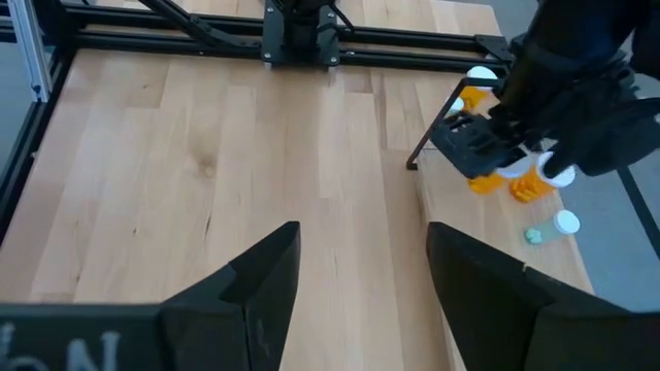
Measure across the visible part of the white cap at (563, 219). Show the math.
True size ≈ 2.8 cm
Endpoints: (557, 213), (576, 232)
Apparent size = √((576 − 557)² + (232 − 213)²) = 27 px
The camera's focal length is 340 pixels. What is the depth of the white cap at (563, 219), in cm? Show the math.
Depth = focal length × true size / apparent size = 340 × 2.8 / 27 = 35.3 cm
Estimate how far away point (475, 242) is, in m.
0.090
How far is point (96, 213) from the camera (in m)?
0.418
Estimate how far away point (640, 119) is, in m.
0.227
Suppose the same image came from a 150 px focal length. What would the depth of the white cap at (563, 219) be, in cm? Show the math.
Depth = focal length × true size / apparent size = 150 × 2.8 / 27 = 15.6 cm
